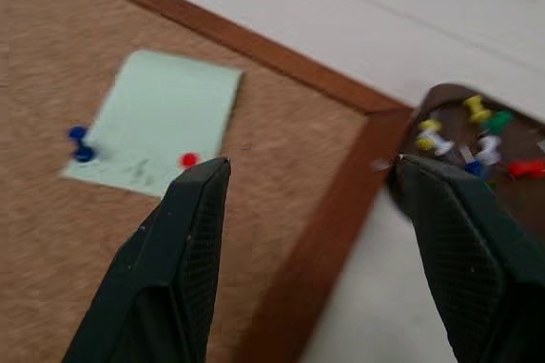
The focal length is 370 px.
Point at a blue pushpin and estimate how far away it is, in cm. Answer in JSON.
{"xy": [85, 153], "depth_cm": 13.5}
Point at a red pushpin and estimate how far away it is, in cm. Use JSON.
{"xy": [188, 158], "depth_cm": 13.7}
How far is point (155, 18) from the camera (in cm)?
19.3
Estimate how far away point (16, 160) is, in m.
0.13
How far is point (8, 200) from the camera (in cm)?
12.2
